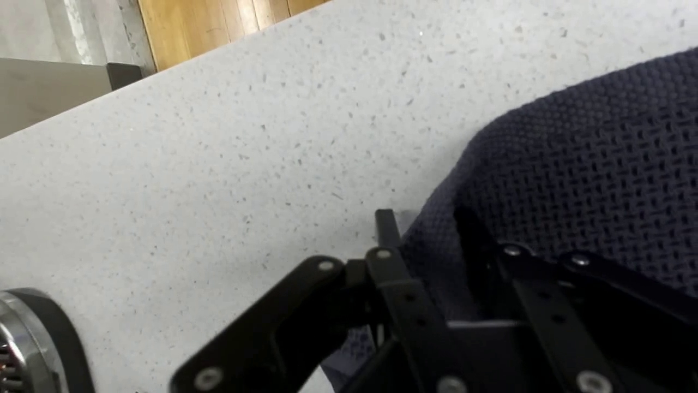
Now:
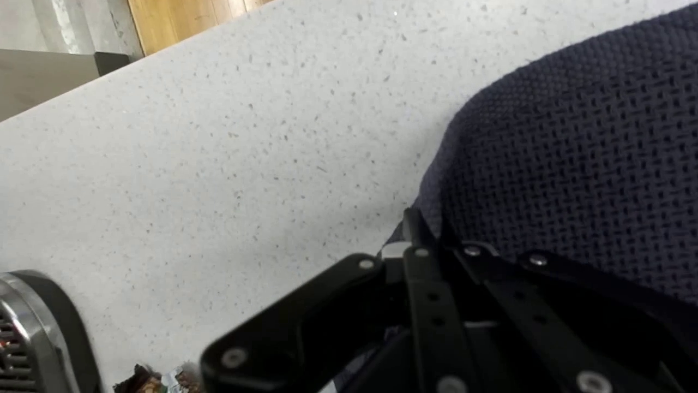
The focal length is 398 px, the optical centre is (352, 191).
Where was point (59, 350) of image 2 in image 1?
[56, 375]
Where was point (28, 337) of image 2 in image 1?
[24, 361]
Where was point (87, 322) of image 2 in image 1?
[87, 345]
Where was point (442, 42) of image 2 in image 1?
[472, 65]
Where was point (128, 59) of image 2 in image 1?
[140, 70]
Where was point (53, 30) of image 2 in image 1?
[67, 41]
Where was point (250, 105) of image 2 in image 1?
[262, 126]
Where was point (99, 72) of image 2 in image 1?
[111, 82]
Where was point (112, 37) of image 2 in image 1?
[125, 48]
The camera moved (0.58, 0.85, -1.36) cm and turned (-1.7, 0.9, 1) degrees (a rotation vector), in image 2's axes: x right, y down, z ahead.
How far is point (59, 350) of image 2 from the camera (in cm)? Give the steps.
In image 1: (56, 375)
Lens distortion: small
Corrected for the turn = (56, 375) rotated by (1.7, -0.9, -1) degrees = (53, 368)
Parallax in y = 368 - 350 = 18 px
Pixels from centre = 368 - 191 = 177 px
Depth = (focal length * move down - pixels from centre * move ahead) / parallax = (398 * 0.85 - 177 * (-1.36)) / 18 = (338.3 - (-240.72)) / 18 = 579.02 / 18 = 32.2 cm
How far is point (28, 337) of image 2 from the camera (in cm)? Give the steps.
In image 1: (24, 361)
Lens distortion: small
Corrected for the turn = (24, 361) rotated by (1.7, -0.9, -1) degrees = (20, 355)
Parallax in y = 355 - 337 = 18 px
Pixels from centre = 355 - 191 = 164 px
Depth = (focal length * move down - pixels from centre * move ahead) / parallax = (398 * 0.85 - 164 * (-1.36)) / 18 = (338.3 - (-223.04)) / 18 = 561.34 / 18 = 31.2 cm
